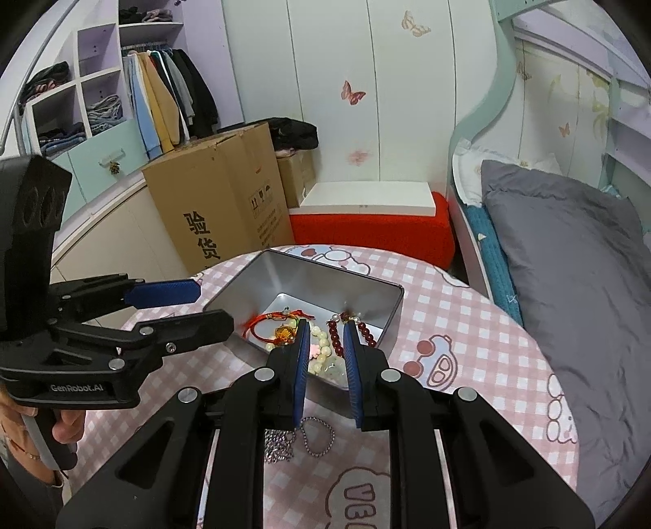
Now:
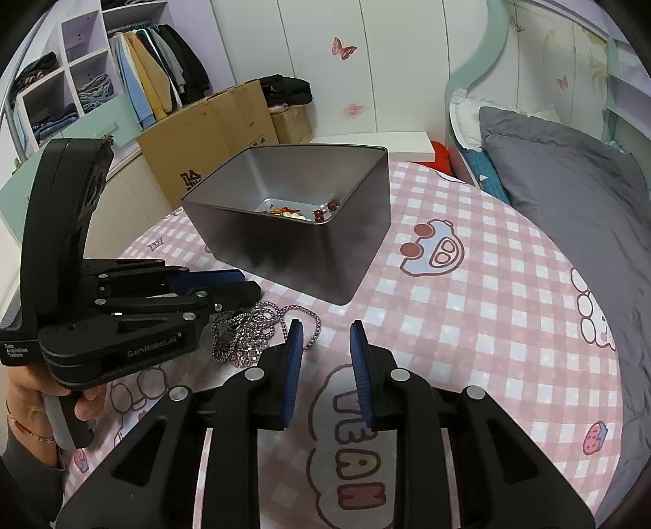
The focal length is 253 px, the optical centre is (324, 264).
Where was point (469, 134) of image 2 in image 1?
[470, 188]
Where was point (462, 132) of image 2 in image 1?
[464, 186]
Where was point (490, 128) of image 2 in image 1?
[492, 184]
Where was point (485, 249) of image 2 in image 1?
[476, 366]
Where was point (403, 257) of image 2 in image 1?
hidden
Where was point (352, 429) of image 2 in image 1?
[358, 509]
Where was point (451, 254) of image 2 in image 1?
[445, 373]
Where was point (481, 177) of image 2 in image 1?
[480, 236]
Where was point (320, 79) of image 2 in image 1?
[327, 123]
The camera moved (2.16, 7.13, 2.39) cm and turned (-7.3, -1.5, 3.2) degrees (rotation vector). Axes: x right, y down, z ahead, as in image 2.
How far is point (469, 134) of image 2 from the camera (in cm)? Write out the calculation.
Match in image 1: (470, 188)
Lens distortion: too large to triangulate
Estimated depth ≈ 84.1 cm
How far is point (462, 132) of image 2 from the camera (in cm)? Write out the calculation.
Match in image 1: (464, 186)
Lens distortion: too large to triangulate
Estimated depth ≈ 86.6 cm
